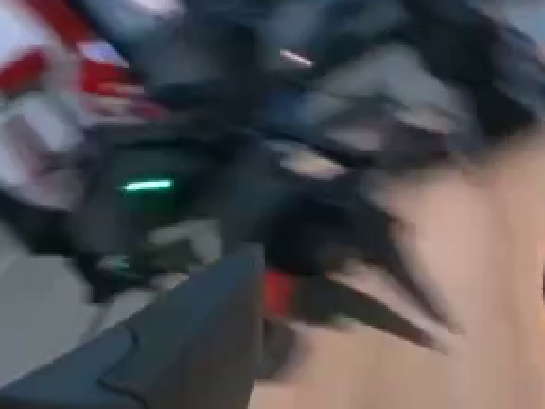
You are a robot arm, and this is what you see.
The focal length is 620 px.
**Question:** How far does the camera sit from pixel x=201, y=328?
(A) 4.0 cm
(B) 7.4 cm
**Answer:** (B) 7.4 cm

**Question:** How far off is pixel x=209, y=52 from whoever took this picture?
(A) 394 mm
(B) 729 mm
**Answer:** (A) 394 mm

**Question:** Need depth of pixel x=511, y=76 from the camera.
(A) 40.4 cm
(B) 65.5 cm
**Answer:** (B) 65.5 cm

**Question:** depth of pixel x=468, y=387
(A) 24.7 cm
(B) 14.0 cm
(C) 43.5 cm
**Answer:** (C) 43.5 cm

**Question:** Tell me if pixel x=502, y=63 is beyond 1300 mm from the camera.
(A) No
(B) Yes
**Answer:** (A) No

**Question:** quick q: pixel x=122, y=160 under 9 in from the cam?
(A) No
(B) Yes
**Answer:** (A) No

